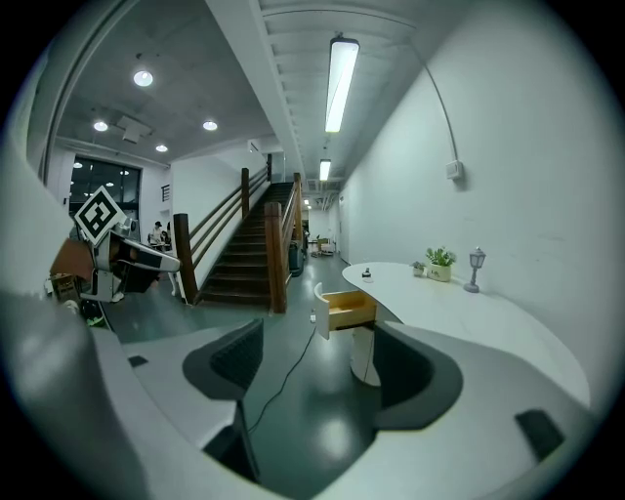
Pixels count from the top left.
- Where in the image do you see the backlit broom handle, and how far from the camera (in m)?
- Not in view
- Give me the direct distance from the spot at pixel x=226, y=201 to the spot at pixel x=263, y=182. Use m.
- 2.36 metres
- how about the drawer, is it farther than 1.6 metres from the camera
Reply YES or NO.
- NO
